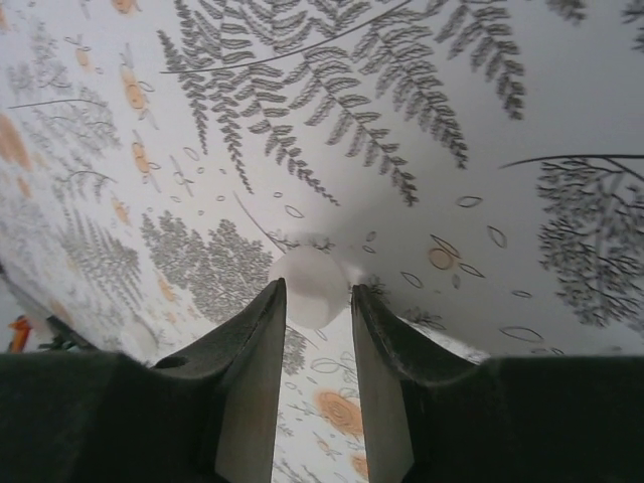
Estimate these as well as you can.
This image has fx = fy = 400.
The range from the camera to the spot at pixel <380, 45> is 0.10 metres.
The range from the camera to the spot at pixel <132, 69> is 0.18 metres.
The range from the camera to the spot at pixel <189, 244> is 0.22 metres.
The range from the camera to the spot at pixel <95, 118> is 0.22 metres.
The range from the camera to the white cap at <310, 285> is 0.15 metres.
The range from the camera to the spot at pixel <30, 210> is 0.38 metres.
